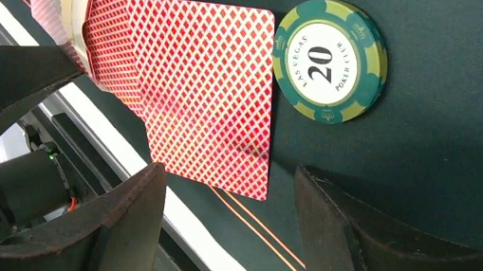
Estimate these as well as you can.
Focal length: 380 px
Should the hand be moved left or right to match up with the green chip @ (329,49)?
Right
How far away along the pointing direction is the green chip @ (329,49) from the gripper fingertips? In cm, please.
Approximately 1.1 cm
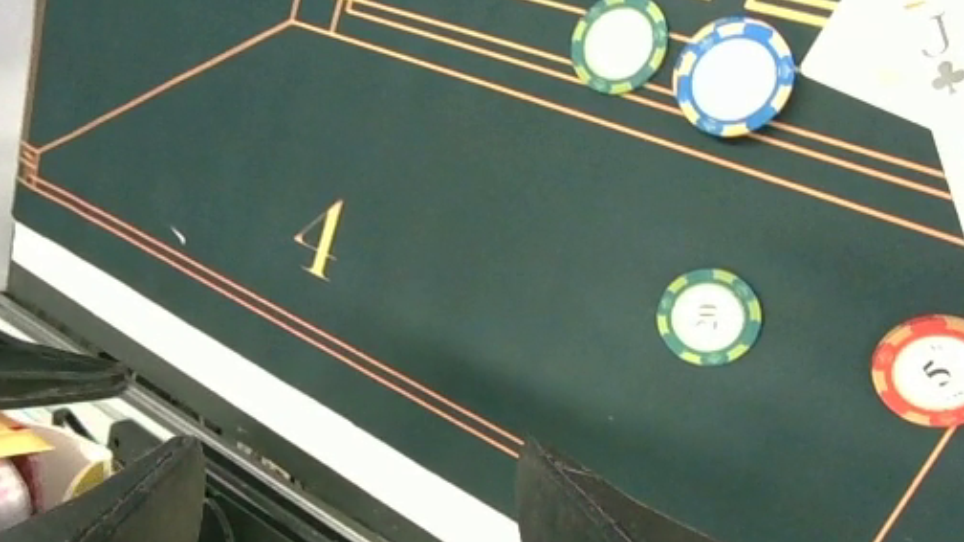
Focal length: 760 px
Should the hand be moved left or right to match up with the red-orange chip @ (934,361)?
Right
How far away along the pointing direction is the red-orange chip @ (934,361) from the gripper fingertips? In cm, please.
Approximately 9.0 cm
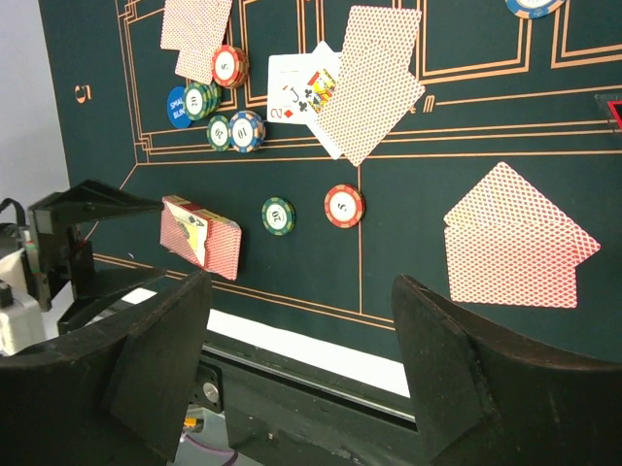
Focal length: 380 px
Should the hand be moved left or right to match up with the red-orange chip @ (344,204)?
Right
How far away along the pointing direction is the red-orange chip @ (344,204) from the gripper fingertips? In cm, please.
Approximately 16.5 cm
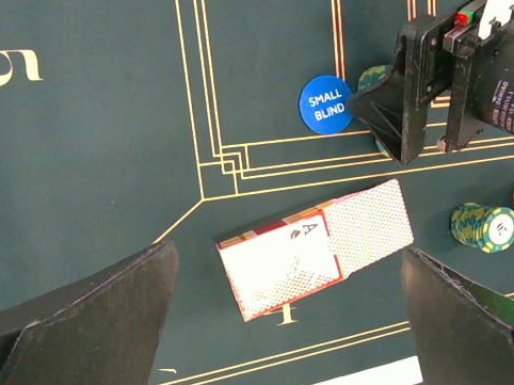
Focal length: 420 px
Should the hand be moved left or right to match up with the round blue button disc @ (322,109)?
Right
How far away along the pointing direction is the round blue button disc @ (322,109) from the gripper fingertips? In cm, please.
Approximately 20.3 cm
